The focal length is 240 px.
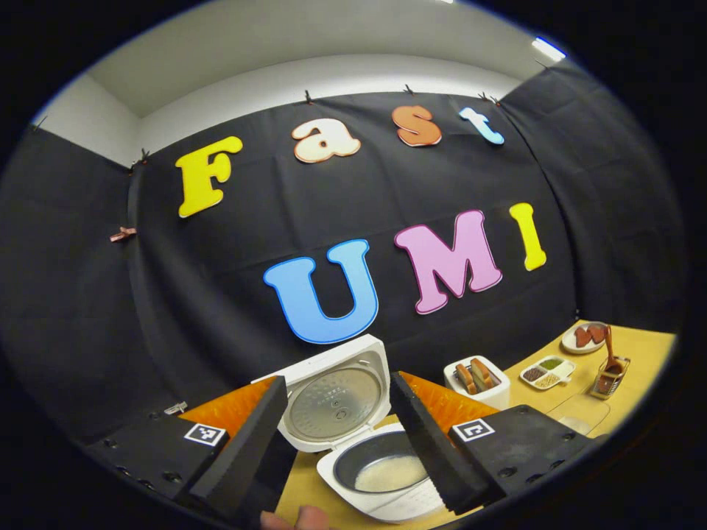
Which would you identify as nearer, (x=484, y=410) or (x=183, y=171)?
(x=484, y=410)

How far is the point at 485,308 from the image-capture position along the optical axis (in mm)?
717

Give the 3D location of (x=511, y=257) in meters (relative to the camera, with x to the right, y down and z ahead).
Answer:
(0.597, -0.036, 0.744)

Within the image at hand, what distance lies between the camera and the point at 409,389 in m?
0.114

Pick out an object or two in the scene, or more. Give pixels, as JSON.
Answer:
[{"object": "divided dish", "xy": [547, 372]}, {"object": "white rice cooker", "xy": [373, 508]}, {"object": "clear shallow container", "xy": [579, 414]}]

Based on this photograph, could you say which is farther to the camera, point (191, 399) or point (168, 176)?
point (168, 176)

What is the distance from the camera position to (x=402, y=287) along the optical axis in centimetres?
71.5

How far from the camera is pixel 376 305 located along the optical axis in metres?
0.701

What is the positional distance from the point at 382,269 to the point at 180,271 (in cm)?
68.7

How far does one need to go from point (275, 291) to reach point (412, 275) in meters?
0.429

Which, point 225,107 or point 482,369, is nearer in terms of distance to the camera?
point 482,369

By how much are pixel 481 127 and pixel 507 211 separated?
0.470m

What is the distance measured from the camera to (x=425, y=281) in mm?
716

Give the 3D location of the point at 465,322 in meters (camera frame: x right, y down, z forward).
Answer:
(0.378, 0.213, 0.707)

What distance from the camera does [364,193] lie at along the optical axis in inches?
29.26

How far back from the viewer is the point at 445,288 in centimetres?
72.0

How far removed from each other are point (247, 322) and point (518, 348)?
1010 millimetres

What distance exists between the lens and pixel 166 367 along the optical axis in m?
0.556
